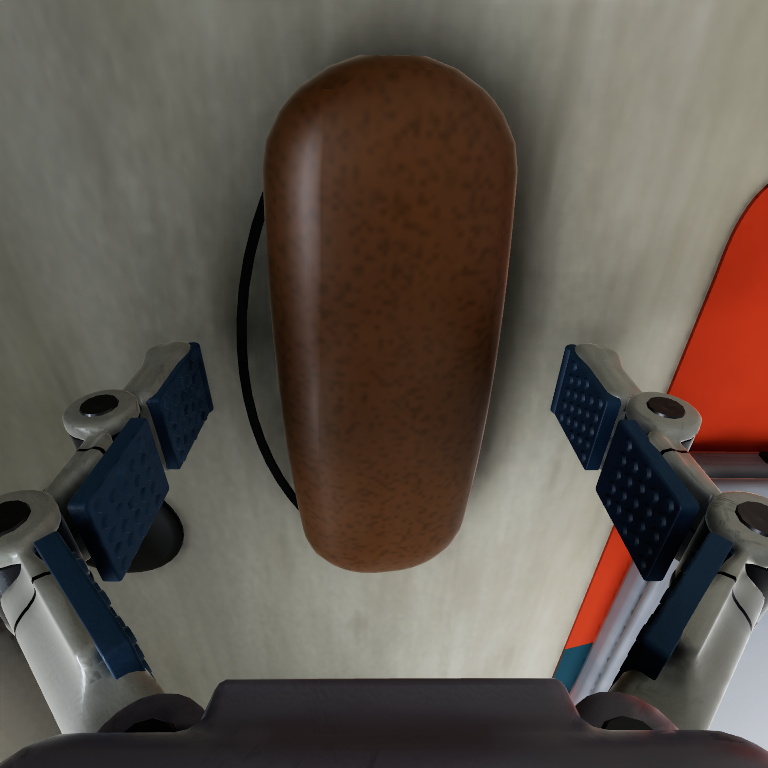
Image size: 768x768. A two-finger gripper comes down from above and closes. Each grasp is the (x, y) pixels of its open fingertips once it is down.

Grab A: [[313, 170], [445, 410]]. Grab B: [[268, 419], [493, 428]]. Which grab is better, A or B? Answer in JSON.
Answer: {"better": "B", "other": "too_narrow"}

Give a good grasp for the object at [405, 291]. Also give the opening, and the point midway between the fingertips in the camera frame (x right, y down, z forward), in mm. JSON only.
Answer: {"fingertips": [[254, 349], [517, 350]], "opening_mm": 81, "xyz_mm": [1, -10, 152]}

